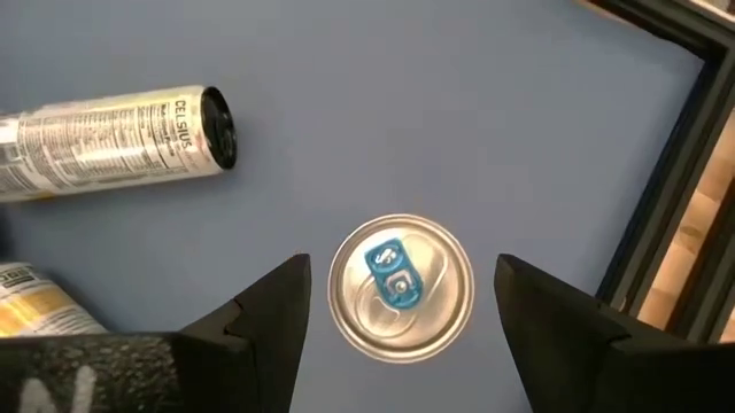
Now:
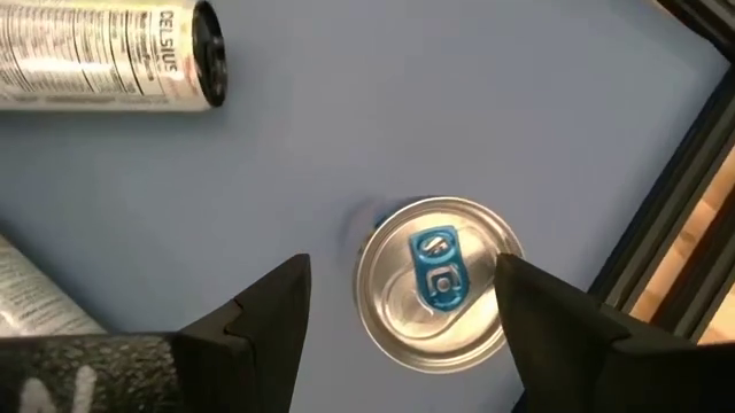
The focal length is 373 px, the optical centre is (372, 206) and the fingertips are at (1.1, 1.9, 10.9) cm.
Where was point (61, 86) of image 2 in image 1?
[106, 170]
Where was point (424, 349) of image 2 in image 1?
[393, 349]
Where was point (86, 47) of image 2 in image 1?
[123, 138]
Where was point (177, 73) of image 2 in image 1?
[192, 147]
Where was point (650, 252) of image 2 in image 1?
[651, 249]
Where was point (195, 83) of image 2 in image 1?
[207, 152]
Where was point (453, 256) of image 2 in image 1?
[403, 262]
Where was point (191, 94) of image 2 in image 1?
[204, 162]
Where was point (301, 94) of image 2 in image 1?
[300, 149]
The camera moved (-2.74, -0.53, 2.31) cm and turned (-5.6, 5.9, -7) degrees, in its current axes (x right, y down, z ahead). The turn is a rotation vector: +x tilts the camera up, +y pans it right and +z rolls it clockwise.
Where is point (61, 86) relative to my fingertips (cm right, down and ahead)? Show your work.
Same point in image 1: (106, 170)
Lens distortion: small, but the point shifts too little to triangulate reliably
Depth: about 17.2 cm
Right of the camera: about -14.6 cm
Down from the camera: about -5.6 cm
From the fingertips = (right, down, depth) - fingertips = (-14.6, -5.6, 17.2) - (1.1, 1.9, 10.9) = (-15.7, -7.5, 6.3) cm
Between the fingers? no
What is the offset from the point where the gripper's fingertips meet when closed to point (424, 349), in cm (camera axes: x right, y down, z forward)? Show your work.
Same point in image 1: (393, 349)
Lens distortion: small
With the camera's turn undone = (393, 349) rotated by (5.6, -5.9, 7) degrees = (340, 308)
Disparity in x = 340 - 424 = -84 px
Pixels from centre = 340 - 372 = -32 px
Depth = (focal length * move right - pixels from centre * move ahead) / disparity = (373 * (-2.74) - (-32) * 2.31) / (-84) = (-1022.02 - (-73.92)) / (-84) = -948.1 / (-84) = 11.3 cm
Right of the camera = (x - centre x) * depth / focal length = (424 - 372) * 11.3 / 373 = 1.6 cm
Down from the camera = (y - centre y) * depth / focal length = (349 - 206) * 11.3 / 373 = 4.3 cm
From the fingertips = (right, down, depth) - fingertips = (1.6, 4.3, 11.3) - (1.1, 1.9, 10.9) = (0.5, 2.4, 0.4) cm
Between the fingers? no
